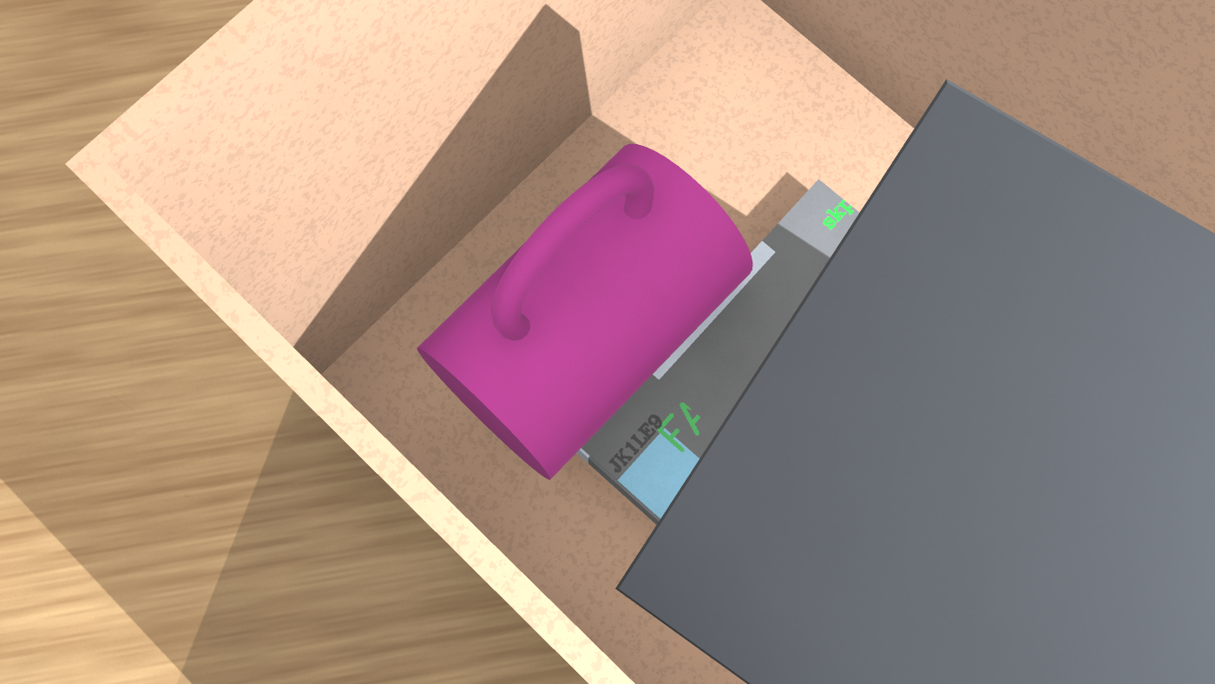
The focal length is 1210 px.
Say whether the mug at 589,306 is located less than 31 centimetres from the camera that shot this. No
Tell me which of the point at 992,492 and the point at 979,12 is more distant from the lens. The point at 979,12
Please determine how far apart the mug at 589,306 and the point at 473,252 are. Roughly 9.4 centimetres
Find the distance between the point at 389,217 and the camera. Roughly 42.0 centimetres
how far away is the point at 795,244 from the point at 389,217 Roughly 16.3 centimetres
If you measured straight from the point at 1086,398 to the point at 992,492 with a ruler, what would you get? Roughly 3.0 centimetres
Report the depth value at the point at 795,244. Roughly 48.1 centimetres
